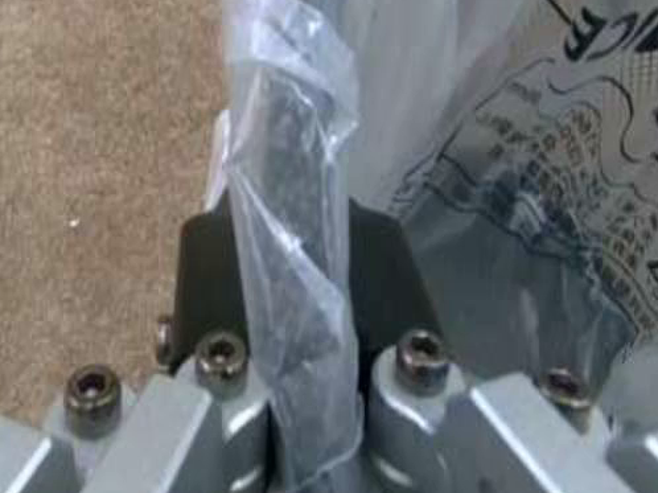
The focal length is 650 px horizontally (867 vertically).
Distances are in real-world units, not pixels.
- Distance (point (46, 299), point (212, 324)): 24 centimetres.
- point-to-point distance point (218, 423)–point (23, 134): 28 centimetres.
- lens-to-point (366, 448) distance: 11 centimetres.
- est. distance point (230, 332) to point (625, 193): 20 centimetres.
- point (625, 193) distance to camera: 25 centimetres.
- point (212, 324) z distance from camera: 10 centimetres.
